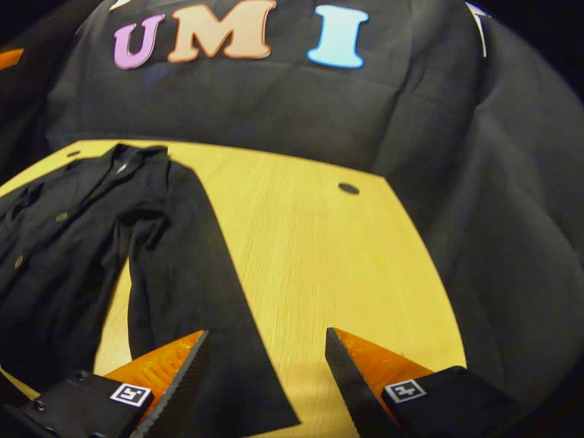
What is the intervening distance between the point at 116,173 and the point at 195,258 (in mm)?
386

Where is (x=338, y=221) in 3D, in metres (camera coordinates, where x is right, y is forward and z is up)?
(0.087, 0.450, -0.003)

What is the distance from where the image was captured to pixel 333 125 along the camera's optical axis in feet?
2.319

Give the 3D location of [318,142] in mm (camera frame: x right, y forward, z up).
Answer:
(89, 744, 279)

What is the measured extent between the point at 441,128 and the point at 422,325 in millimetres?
701

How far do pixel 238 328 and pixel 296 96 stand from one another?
2.380ft

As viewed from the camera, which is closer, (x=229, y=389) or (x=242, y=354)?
(x=229, y=389)

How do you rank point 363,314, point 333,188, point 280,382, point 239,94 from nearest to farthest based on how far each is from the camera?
point 280,382
point 363,314
point 333,188
point 239,94

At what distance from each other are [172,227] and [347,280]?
28.2 centimetres

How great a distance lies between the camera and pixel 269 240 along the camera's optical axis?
0.368 m

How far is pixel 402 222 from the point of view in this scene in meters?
0.504

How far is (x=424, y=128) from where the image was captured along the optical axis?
2.140 feet

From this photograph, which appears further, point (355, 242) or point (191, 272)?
point (355, 242)

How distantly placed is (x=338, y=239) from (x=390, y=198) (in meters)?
0.288

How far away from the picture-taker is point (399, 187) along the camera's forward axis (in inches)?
30.82

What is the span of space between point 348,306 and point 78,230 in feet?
1.479

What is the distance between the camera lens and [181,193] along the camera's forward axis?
438mm

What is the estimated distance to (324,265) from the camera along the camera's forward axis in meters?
0.343

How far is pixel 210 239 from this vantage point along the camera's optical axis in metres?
0.345

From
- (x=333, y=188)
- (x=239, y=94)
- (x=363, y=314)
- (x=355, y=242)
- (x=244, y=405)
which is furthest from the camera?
(x=239, y=94)

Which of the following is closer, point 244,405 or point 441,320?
point 244,405

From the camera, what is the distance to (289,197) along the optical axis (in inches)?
19.53

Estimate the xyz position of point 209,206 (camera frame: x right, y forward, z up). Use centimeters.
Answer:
(-14.5, 41.6, 2.8)
